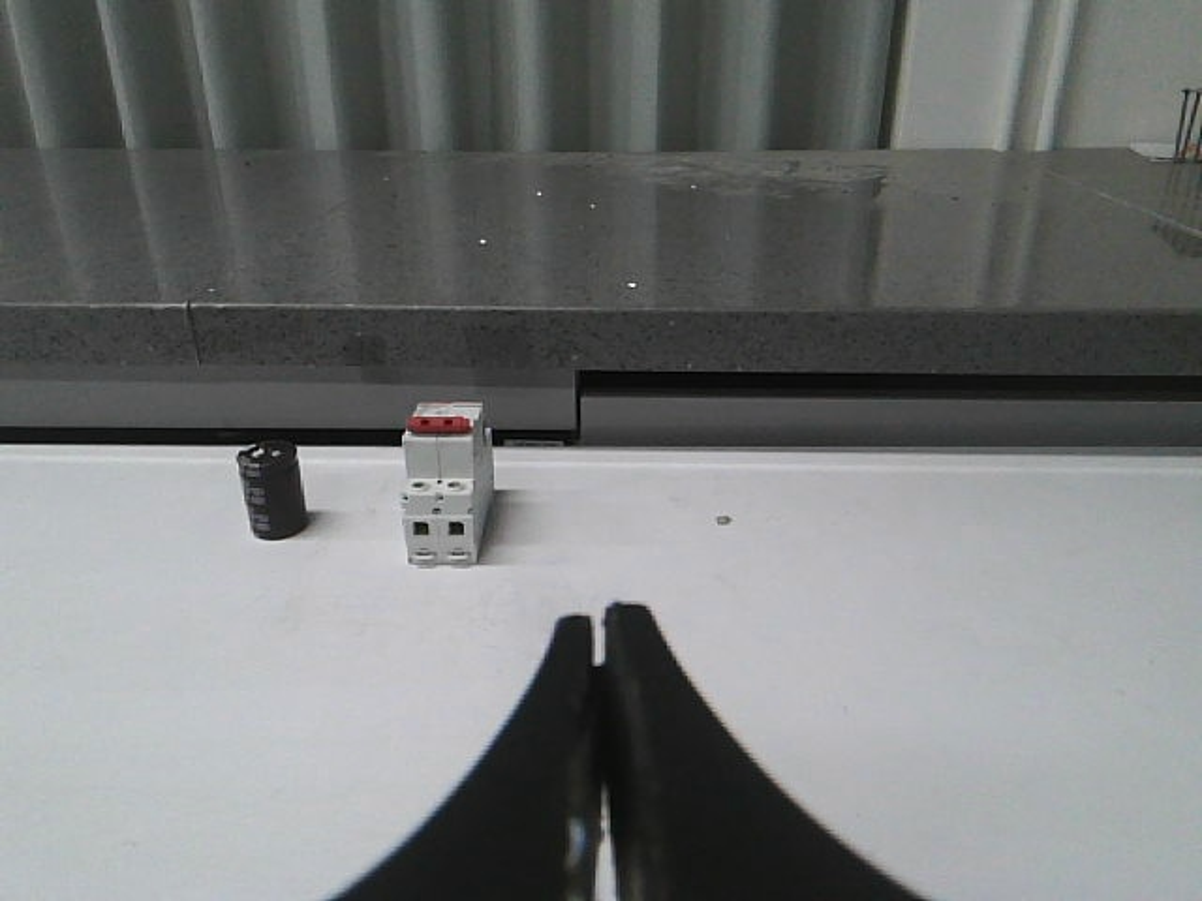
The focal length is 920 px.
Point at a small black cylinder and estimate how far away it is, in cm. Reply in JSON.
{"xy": [273, 490], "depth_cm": 48.2}
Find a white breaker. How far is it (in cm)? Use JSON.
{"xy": [449, 496], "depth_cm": 45.2}
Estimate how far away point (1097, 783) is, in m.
0.34
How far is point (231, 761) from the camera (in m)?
0.35
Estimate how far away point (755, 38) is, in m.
1.02
